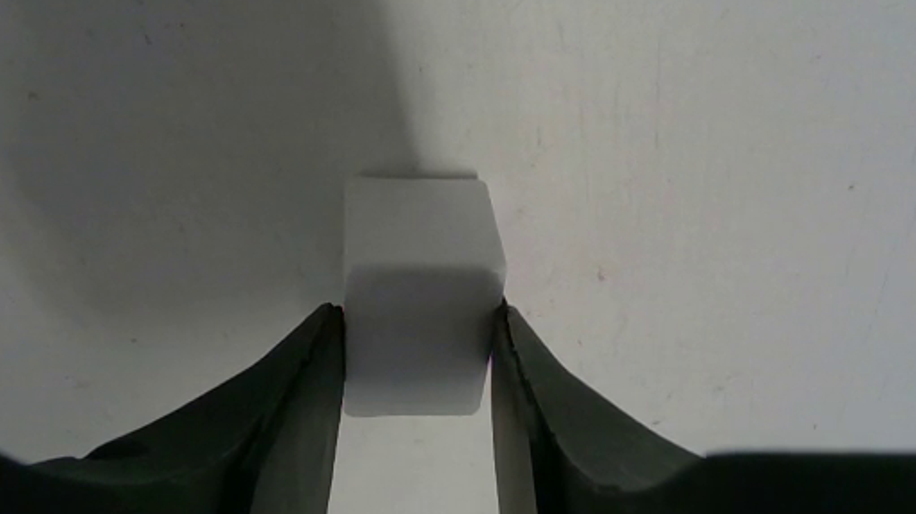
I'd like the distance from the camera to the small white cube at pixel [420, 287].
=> It's roughly 12.9cm from the lens.
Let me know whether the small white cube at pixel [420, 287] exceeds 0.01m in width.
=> Yep.
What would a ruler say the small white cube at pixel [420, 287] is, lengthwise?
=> About 5.1cm.
